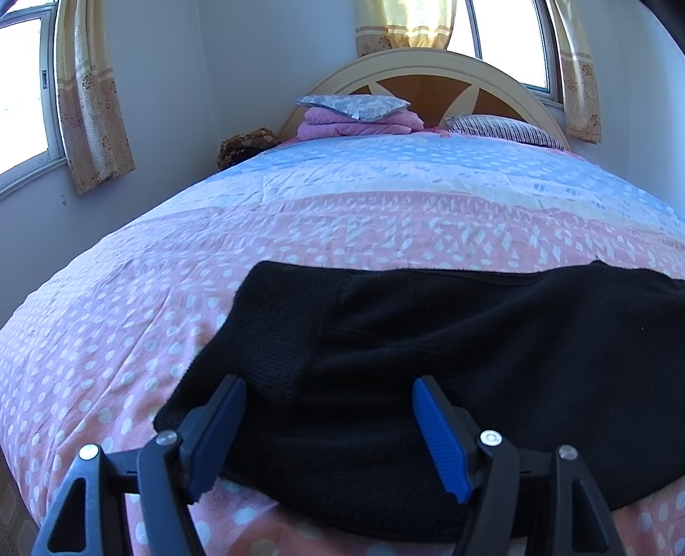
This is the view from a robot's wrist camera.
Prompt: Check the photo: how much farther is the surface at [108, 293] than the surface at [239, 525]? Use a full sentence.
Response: Behind the surface at [239, 525], at a greater camera distance, sits the surface at [108, 293], by 14.8 cm.

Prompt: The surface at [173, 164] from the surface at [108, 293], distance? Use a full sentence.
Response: Measured in 3D, the distance from the surface at [173, 164] to the surface at [108, 293] is 154.0 cm.

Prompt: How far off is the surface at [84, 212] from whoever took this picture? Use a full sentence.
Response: The surface at [84, 212] sits 87.6 cm from the camera.

